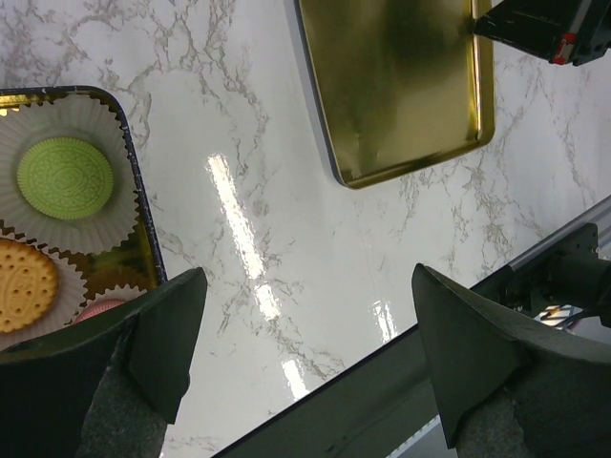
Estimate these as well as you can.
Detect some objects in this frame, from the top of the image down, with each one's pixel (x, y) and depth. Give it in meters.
- gold metal tray: [403, 86]; 0.314 m
- white paper baking cup: [84, 117]; 0.191 m
- green round cookie: [60, 177]; 0.197 m
- gold metal tray: [136, 261]; 0.211 m
- brown round cracker: [29, 281]; 0.195 m
- white paper baking cup: [71, 285]; 0.201 m
- white paper baking cup: [126, 294]; 0.208 m

